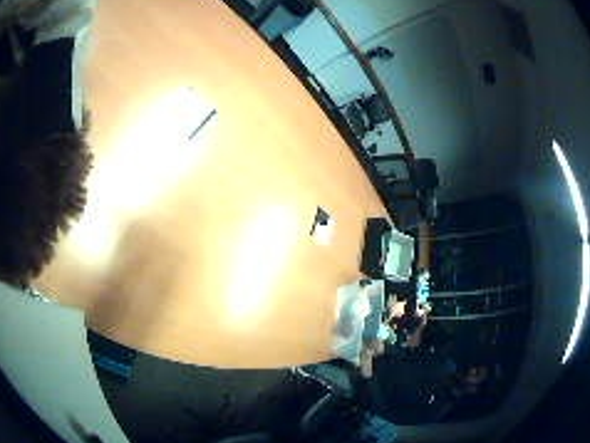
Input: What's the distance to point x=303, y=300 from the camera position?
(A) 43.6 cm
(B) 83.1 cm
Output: (B) 83.1 cm
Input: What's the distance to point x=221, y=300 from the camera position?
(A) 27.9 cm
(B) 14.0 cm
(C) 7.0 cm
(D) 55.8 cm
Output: (D) 55.8 cm
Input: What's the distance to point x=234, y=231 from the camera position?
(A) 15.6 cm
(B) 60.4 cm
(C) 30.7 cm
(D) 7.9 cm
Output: (B) 60.4 cm
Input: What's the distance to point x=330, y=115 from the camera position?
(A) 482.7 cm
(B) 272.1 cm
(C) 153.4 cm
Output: (B) 272.1 cm
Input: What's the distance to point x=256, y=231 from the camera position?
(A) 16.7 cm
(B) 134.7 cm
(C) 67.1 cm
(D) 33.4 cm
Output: (C) 67.1 cm
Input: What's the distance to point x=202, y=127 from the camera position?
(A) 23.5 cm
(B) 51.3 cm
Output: (B) 51.3 cm
